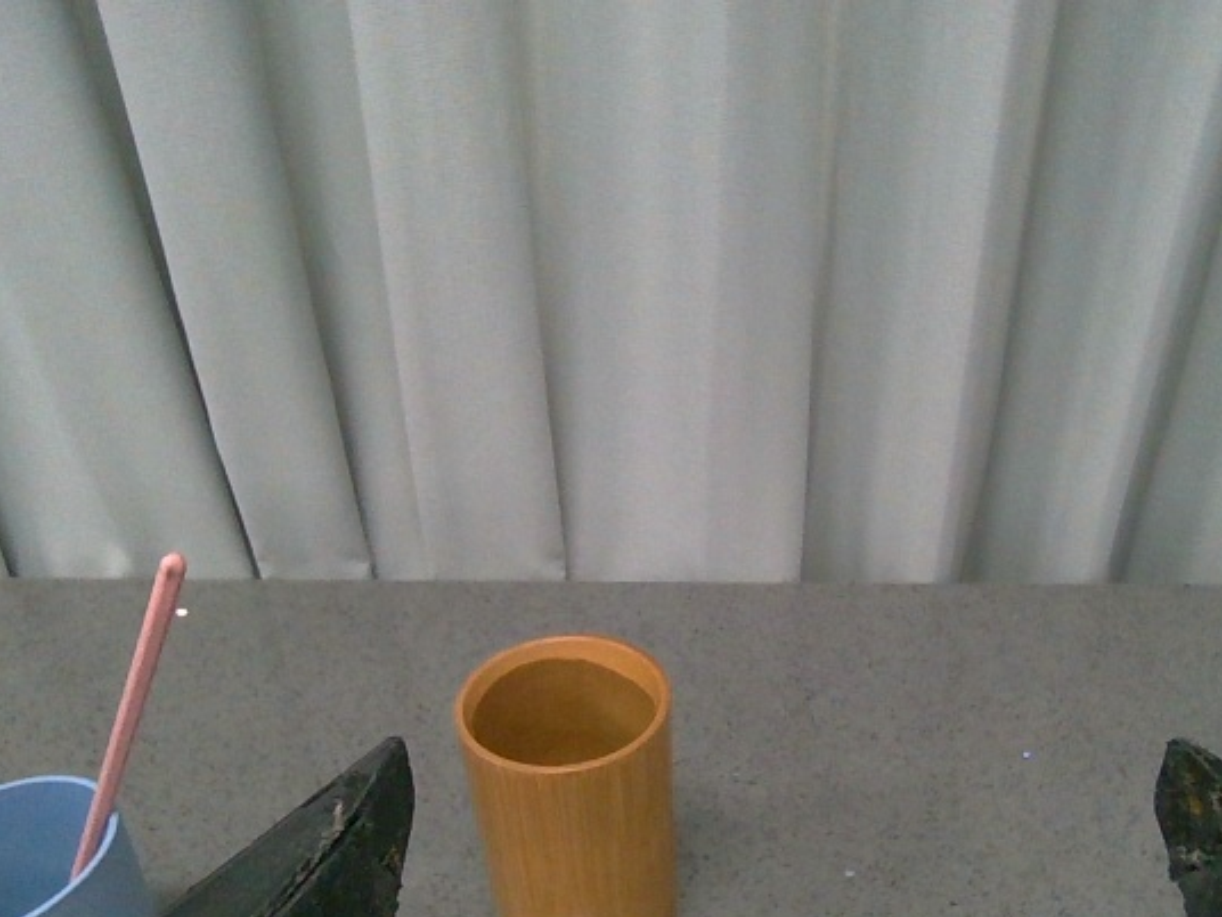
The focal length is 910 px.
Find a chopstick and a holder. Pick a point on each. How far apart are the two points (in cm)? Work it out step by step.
Chopstick: pixel (133, 708), depth ≈ 28.3 cm
Holder: pixel (566, 808), depth ≈ 32.4 cm
Gap across the image ≈ 13.7 cm
Depth gap = 32.4 - 28.3 = 4.1 cm
Distance = √(gap across the image² + depth gap²) = √(13.7² + 4.1²) = 14.3 cm
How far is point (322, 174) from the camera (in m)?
0.529
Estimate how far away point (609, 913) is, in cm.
35.9
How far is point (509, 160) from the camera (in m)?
0.507
